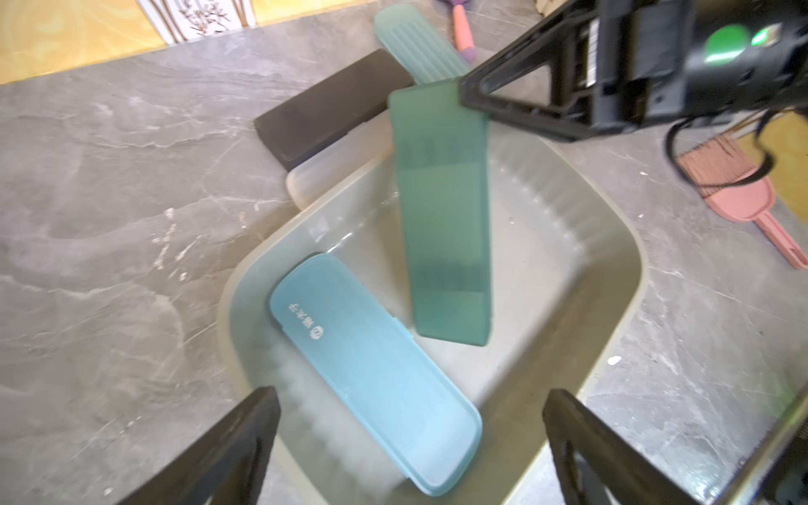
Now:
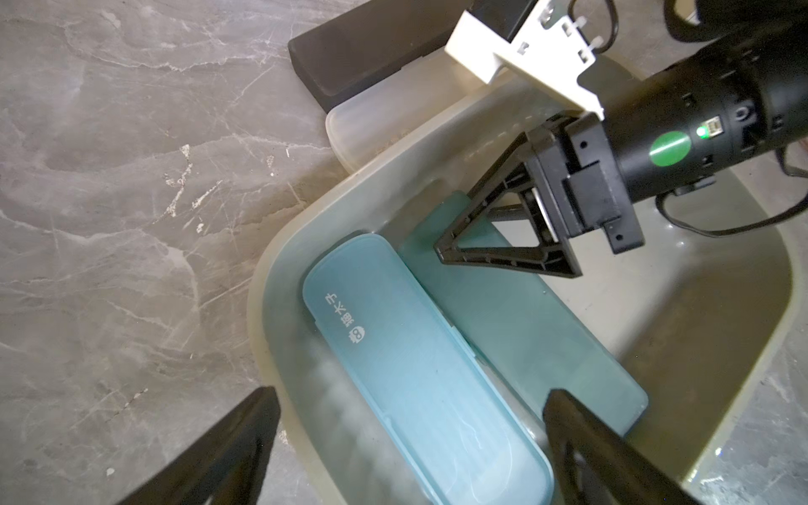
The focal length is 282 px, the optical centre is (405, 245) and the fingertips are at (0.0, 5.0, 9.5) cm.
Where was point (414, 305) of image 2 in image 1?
[364, 303]
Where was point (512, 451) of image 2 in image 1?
[449, 408]
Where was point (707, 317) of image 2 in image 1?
[592, 305]
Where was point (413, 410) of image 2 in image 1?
[367, 385]
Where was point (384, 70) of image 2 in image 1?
[334, 136]
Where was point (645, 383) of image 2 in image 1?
[548, 360]
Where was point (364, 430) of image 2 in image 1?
[318, 418]
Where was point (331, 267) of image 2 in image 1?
[292, 283]
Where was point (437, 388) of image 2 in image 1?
[386, 365]
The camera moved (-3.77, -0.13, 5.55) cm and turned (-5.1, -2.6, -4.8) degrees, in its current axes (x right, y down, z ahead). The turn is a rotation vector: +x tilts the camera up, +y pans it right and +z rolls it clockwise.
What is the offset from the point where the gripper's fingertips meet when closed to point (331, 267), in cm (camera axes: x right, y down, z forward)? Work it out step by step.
Same point in image 1: (292, 283)
Lens distortion: small
Corrected for the turn = (292, 283) rotated by (5.1, 2.6, 4.8) degrees = (306, 248)
Parallax in x = 306 - 331 = -25 px
Pixels from centre = 306 - 405 = -99 px
Depth = (focal length * move right - pixels from centre * move ahead) / parallax = (282 * (-3.77) - (-99) * 5.55) / (-25) = (-1063.14 - (-549.45)) / (-25) = -513.69 / (-25) = 20.5 cm
Right of the camera = (x - centre x) * depth / focal length = (331 - 405) * 20.5 / 282 = -5.4 cm
Down from the camera = (y - centre y) * depth / focal length = (267 - 245) * 20.5 / 282 = 1.6 cm
Offset = (right, down, depth) - fingertips = (-5.4, 1.6, 20.5) - (0.0, 5.0, 9.5) = (-5.4, -3.4, 11.0) cm
Between the fingers? no
